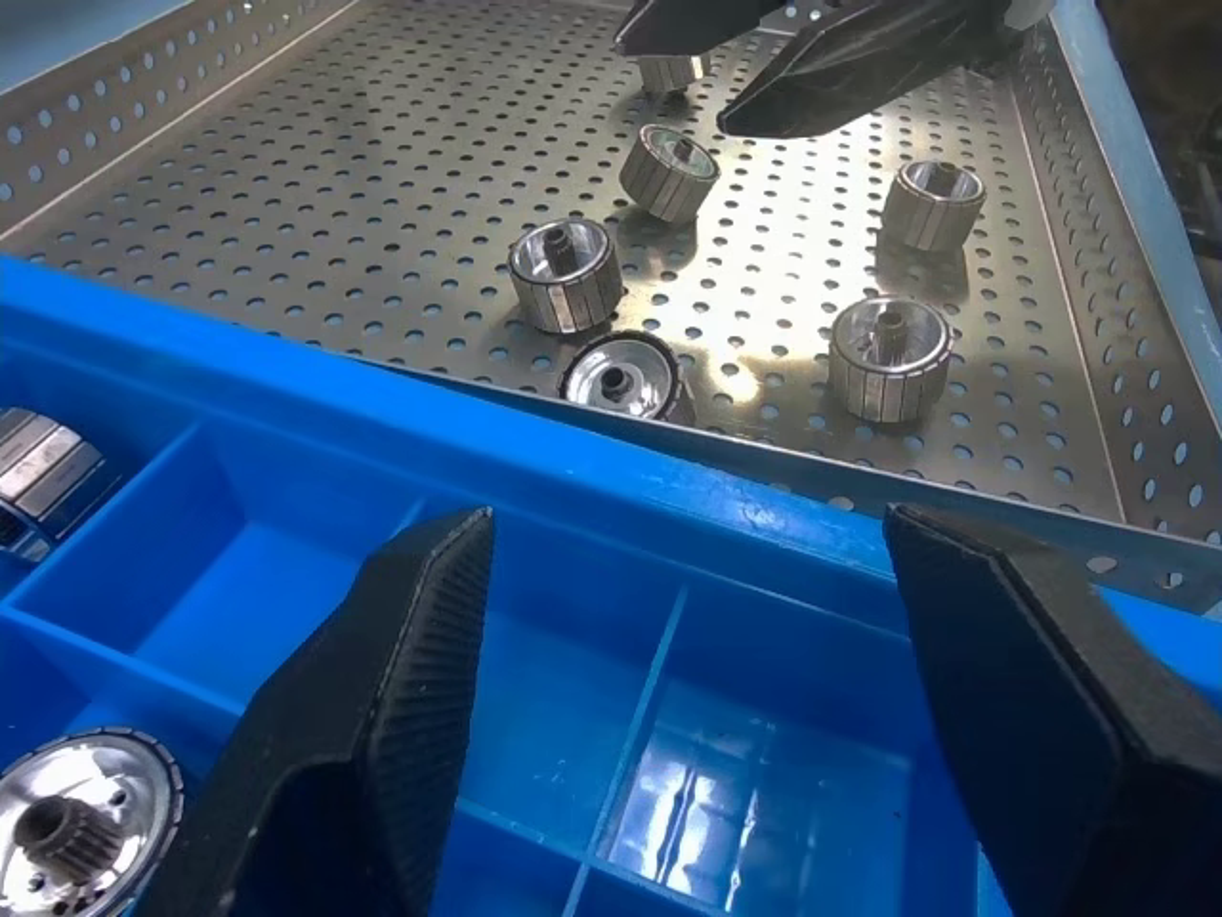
Looking at the picture, what's the actual width of the small shiny ribbed metal roller at (669,172)? (Unit: cm)
=> 3.5 centimetres
Give an estimate of the distance between the small shiny ribbed metal roller at (669,172) and the blue tray at (701,734). (Unit: cm)
=> Just about 22.1 centimetres.
Find which of the blue tray and the small shiny ribbed metal roller at (669,172) lies farther from the camera.
=> My answer is the small shiny ribbed metal roller.
